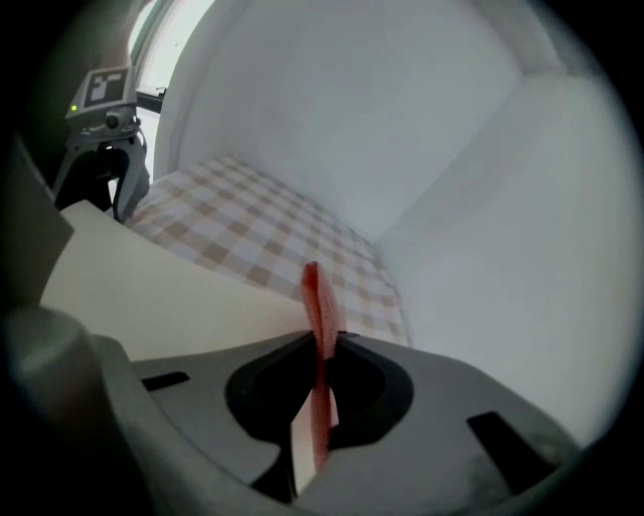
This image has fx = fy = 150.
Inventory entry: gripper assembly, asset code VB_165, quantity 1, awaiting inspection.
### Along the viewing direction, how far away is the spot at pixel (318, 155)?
Somewhere near 44.5 cm.

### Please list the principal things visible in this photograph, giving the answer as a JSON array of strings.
["gripper jaws", "red cloth", "checked fabric", "second gripper device", "square black-and-white marker", "white walls", "window"]

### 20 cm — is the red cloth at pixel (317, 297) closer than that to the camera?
yes

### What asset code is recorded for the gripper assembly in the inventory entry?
The recorded asset code is VB_165.

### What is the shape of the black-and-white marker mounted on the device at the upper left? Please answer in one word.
Square

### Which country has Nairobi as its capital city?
Nairobi is the capital city of Kenya.

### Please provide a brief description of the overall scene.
A wide-angle view shows a gripper in the foreground pinching a thin piece of reddish material between its black fingertips. Beyond it lies a surface covered in a beige and white checked fabric, bordered by plain white walls. Another gripper-like device stands at the upper left, near a bright window.

